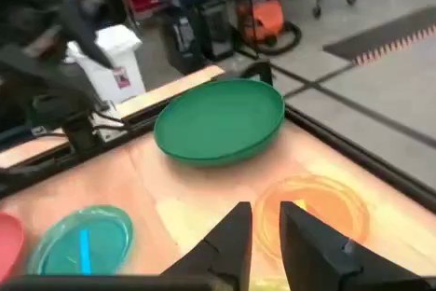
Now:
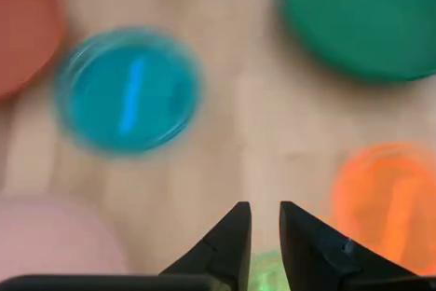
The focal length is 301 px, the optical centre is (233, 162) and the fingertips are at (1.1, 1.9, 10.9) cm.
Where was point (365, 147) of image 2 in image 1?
[258, 196]
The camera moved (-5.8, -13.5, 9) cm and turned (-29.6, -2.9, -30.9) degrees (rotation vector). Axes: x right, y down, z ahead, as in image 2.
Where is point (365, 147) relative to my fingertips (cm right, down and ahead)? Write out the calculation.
Same point in image 1: (258, 196)
Lens distortion: small
Without the rotation = (258, 196) rotated by (29.6, 2.9, 30.9) degrees = (296, 55)
Shift in y = 55 - 147 = -92 px
Pixels from centre = 55 - 162 = -107 px
Depth = (focal length × move down - pixels from centre × move ahead) / shift = (301 × (-13.5) - (-107) × 9) / (-92) = (-4063.5 - (-963)) / (-92) = -3100.5 / (-92) = 33.7 cm
Right of the camera = (x - centre x) × depth / focal length = (365 - 233) × 33.7 / 301 = 14.8 cm
Down from the camera = (y - centre y) × depth / focal length = (147 - 162) × 33.7 / 301 = -1.7 cm
Offset = (right, down, depth) - fingertips = (14.8, -1.7, 33.7) - (1.1, 1.9, 10.9) = (13.7, -3.6, 22.8) cm
Between the fingers? no
